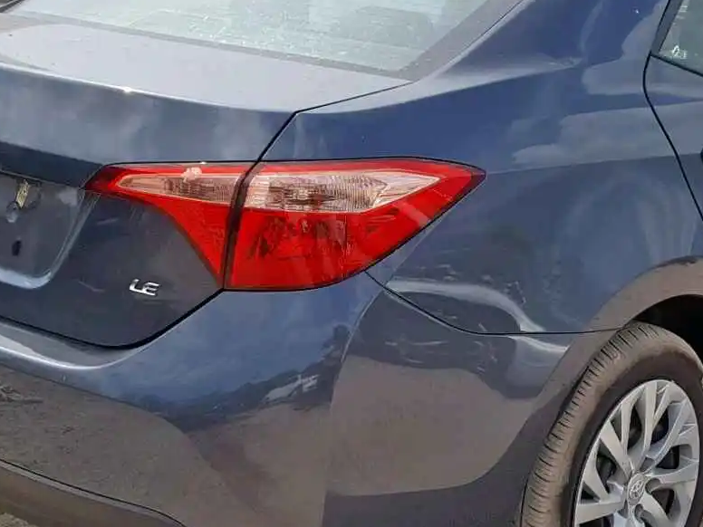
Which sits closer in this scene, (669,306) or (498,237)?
(498,237)

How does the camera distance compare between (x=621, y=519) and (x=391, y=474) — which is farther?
(x=621, y=519)

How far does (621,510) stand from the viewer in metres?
2.83

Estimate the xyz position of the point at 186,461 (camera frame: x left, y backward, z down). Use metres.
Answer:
(0.28, -2.34, 0.34)

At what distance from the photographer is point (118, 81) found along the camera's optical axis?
2.51m

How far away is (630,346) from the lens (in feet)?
8.92

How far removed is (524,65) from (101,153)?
82 centimetres

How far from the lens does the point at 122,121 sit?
2.42m

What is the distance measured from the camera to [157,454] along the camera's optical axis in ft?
7.72

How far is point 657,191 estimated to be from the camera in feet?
8.88

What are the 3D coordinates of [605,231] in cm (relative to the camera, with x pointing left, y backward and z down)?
(-50, -260, -6)

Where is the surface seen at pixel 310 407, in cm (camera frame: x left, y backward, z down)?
(7, -230, 25)

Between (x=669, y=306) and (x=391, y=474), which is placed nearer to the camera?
(x=391, y=474)

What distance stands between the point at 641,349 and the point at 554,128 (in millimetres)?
526

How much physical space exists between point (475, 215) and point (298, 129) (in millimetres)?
360

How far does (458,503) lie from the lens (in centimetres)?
252

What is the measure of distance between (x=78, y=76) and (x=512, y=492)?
3.77 ft

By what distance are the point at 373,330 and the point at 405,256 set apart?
141 mm

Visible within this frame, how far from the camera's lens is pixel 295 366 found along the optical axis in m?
2.28

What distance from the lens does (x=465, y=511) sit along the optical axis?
2.54 metres

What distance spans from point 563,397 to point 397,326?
17.6 inches
